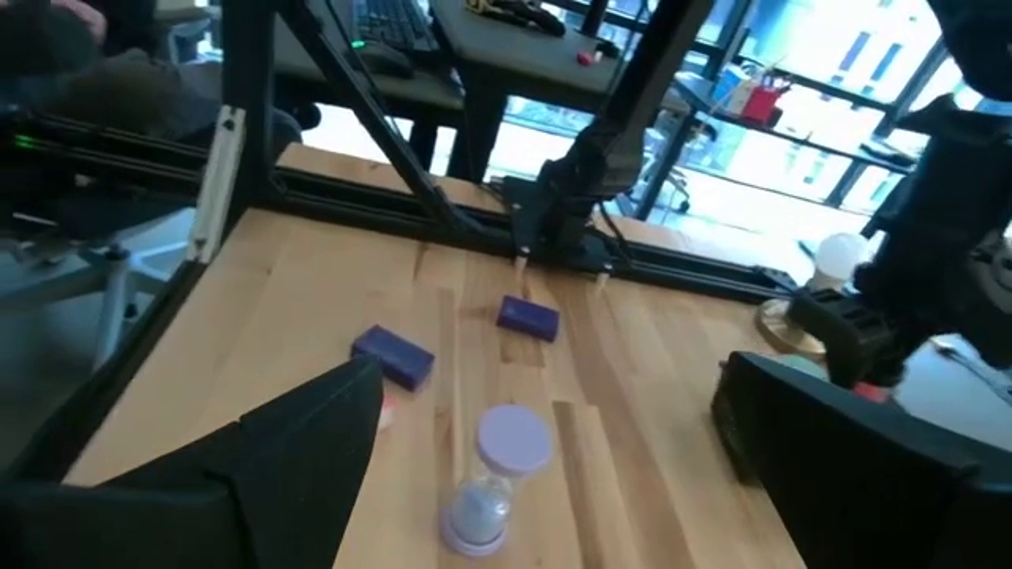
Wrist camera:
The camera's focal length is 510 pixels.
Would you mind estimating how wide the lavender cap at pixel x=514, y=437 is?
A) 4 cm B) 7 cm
A)
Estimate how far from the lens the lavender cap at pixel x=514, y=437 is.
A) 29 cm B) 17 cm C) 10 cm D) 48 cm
A)
